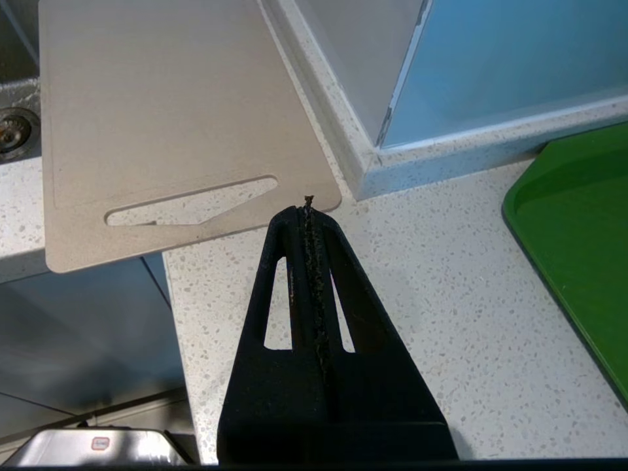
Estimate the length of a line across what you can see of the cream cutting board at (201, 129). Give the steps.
Physical size ≈ 25.3 cm
Endpoints: (42, 136), (311, 125)
Size in the image = √((311 − 42)² + (136 − 125)²) = 269 px
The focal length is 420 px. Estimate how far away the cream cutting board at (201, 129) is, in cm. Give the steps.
Distance = focal length × physical size / size in the image = 420 × 25.3 / 269 = 39.5 cm
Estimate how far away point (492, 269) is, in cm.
32.1
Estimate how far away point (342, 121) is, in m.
0.33
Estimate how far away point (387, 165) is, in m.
0.32
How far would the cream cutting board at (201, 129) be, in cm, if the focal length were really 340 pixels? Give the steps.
Distance = focal length × physical size / size in the image = 340 × 25.3 / 269 = 32.0 cm
